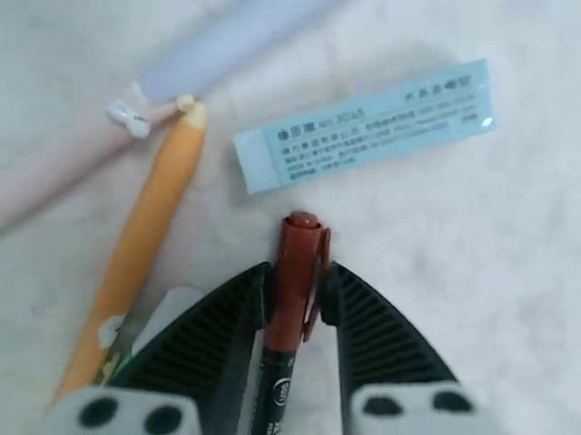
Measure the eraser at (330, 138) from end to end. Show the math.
Physical size ≈ 7.4 cm
Endpoints: (241, 165), (489, 93)
Apparent size = √((489 − 241)² + (165 − 93)²) = 258 px
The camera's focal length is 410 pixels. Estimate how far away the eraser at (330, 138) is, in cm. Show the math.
Distance from the camera = focal length × physical size / apparent size = 410 × 7.4 / 258 = 11.8 cm
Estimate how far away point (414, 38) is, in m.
0.119
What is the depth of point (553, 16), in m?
0.117
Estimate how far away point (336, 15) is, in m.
0.119
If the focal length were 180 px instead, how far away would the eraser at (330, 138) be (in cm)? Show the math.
Distance from the camera = focal length × physical size / apparent size = 180 × 7.4 / 258 = 5.2 cm
